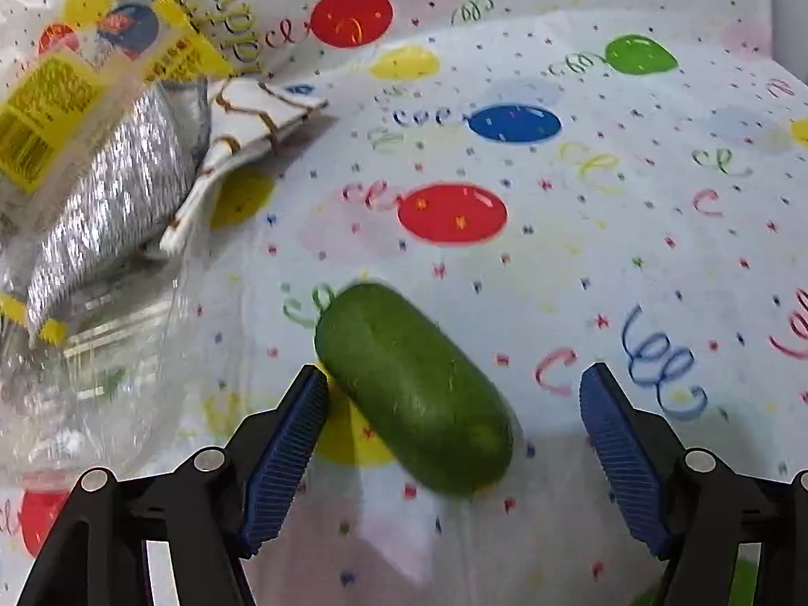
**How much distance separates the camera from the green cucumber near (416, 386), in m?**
around 0.098 meters

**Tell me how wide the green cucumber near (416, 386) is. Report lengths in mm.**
around 30 millimeters

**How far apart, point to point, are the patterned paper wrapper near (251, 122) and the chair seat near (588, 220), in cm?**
around 15.1 centimeters

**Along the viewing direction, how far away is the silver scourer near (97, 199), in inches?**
around 4.9 inches

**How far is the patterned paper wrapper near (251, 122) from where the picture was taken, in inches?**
around 6.8 inches

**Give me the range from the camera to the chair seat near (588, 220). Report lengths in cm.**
around 16.0 centimeters

